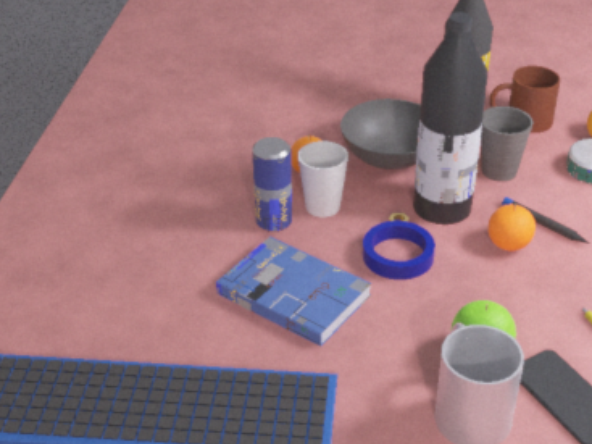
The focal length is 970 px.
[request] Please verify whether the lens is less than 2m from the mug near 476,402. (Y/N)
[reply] Y
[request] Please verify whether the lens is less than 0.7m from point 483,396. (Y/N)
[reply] N
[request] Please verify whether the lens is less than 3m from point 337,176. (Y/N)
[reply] Y
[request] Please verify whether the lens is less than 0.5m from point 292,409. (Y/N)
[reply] N
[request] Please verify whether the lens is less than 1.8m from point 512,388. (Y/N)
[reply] Y
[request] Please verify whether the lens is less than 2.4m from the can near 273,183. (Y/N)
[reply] Y
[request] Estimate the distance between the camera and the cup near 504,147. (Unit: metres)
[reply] 1.45m
